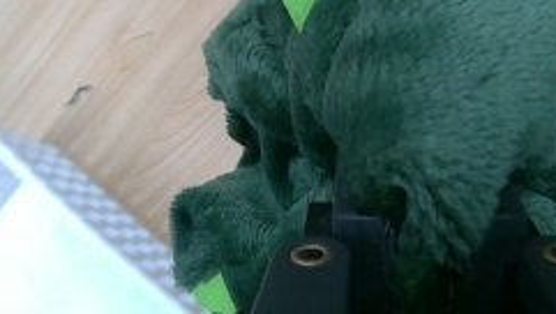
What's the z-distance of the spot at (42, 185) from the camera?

26.5 centimetres.

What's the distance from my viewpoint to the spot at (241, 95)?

13.5 centimetres.

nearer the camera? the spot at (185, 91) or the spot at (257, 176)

The spot at (257, 176).

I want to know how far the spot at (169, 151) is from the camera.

33.1 centimetres.

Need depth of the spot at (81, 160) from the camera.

34.7 centimetres.

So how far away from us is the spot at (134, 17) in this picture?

35.1 centimetres.

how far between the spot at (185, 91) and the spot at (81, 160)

8.2 centimetres.

